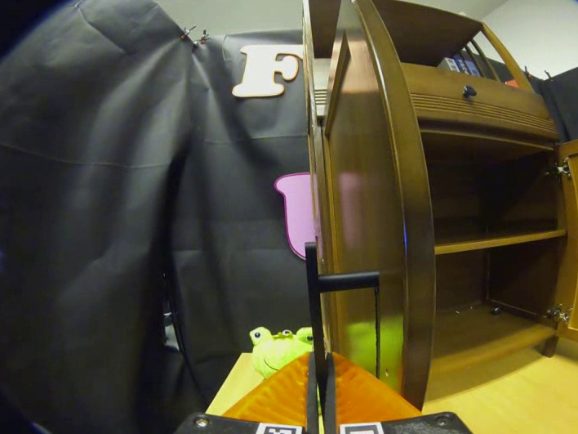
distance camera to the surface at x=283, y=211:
601 millimetres
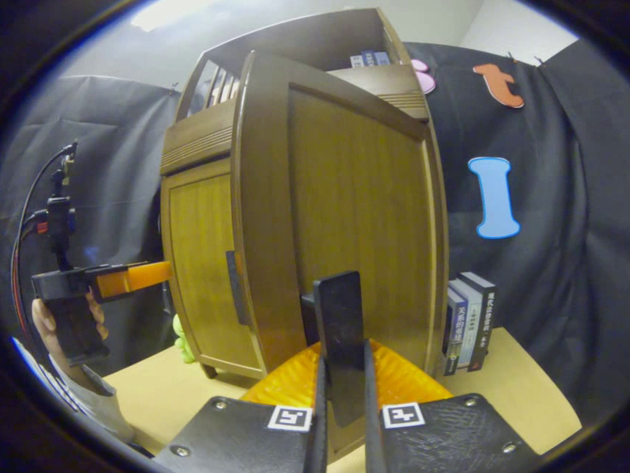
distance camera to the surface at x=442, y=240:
299 millimetres
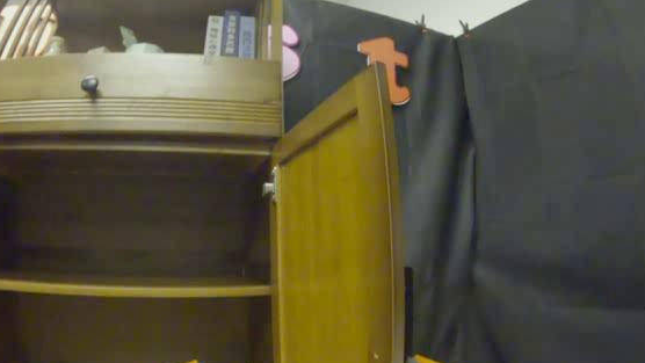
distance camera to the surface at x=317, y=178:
390 millimetres
